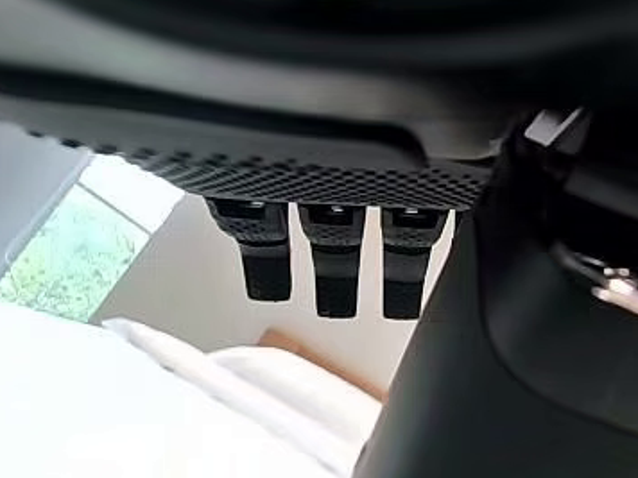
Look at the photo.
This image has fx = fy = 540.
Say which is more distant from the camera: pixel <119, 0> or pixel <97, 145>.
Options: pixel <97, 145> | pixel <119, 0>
pixel <97, 145>
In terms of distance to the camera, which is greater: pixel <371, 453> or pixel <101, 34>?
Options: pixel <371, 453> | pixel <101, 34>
pixel <371, 453>
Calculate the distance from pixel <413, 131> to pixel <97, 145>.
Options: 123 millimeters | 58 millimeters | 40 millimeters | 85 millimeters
40 millimeters
